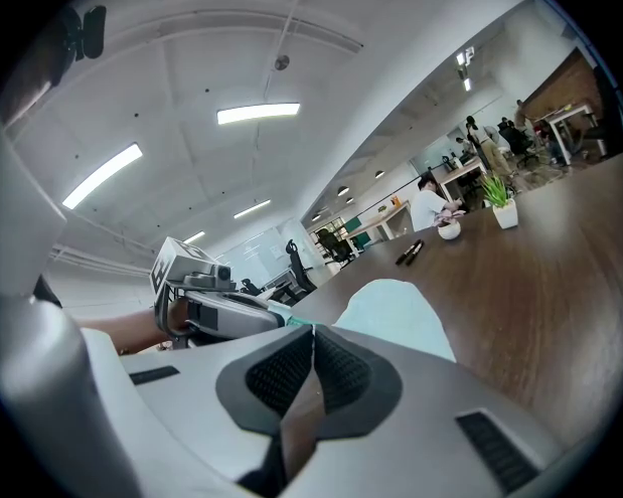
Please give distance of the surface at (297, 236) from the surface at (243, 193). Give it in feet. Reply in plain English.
My estimate is 8.3ft.
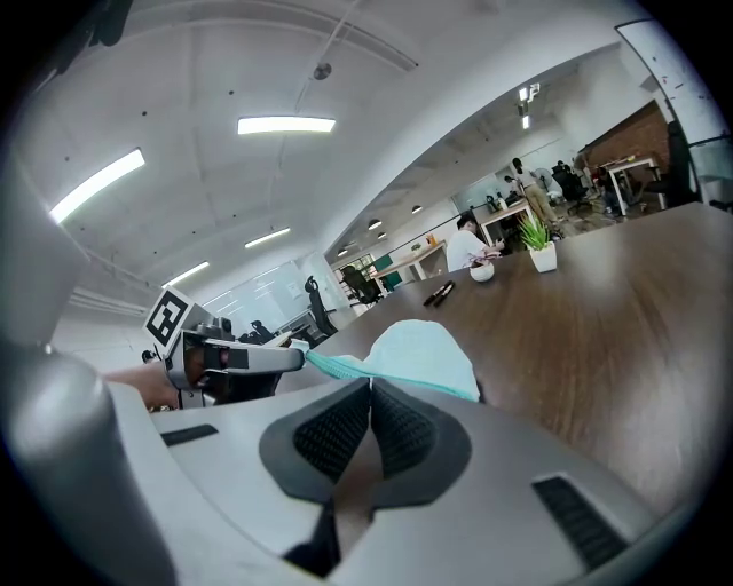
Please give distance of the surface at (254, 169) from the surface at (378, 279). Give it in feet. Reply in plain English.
My estimate is 10.6ft.
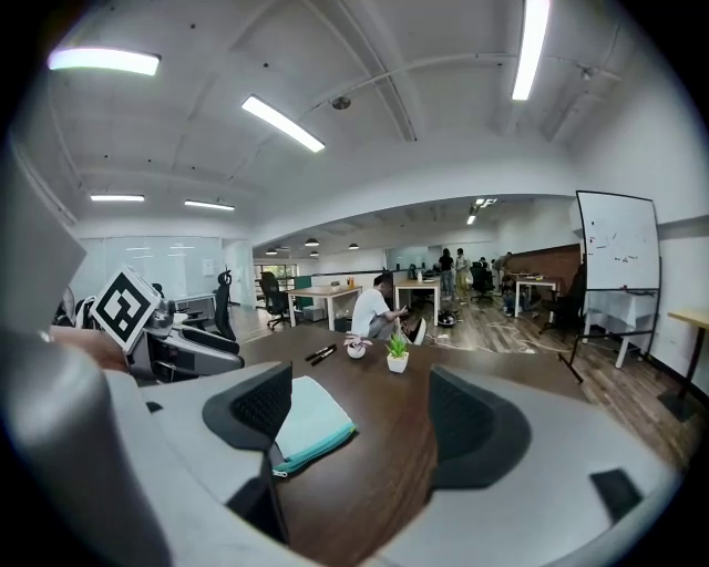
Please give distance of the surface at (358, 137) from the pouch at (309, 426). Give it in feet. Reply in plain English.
My estimate is 12.4ft.
